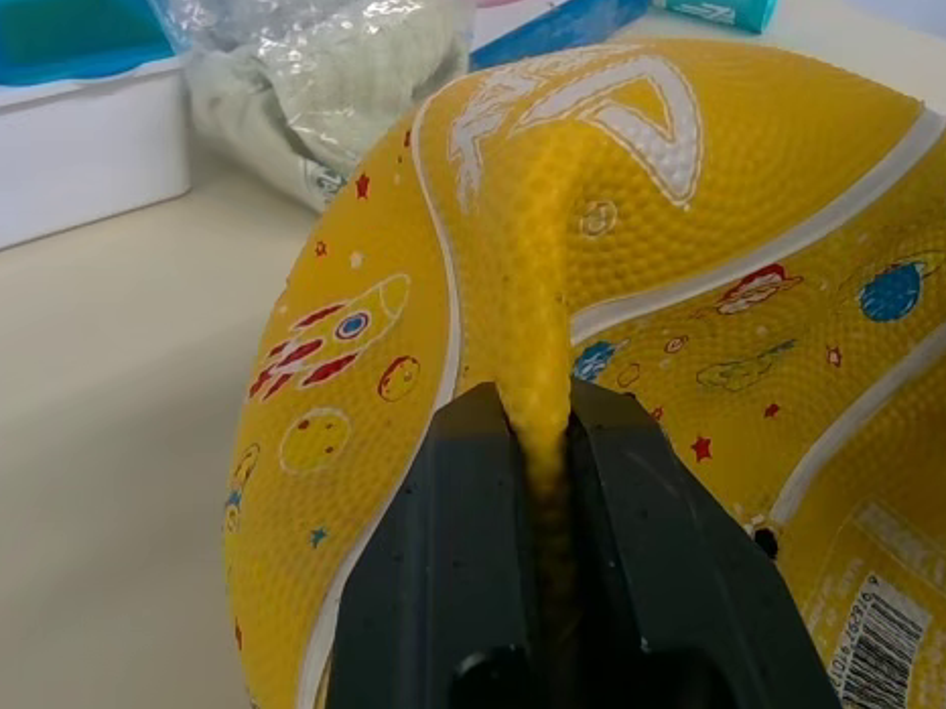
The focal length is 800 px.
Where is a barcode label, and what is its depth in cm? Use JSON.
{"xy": [884, 632], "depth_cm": 14.2}
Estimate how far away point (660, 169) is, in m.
0.104
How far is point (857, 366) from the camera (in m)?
0.150
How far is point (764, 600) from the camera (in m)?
0.062
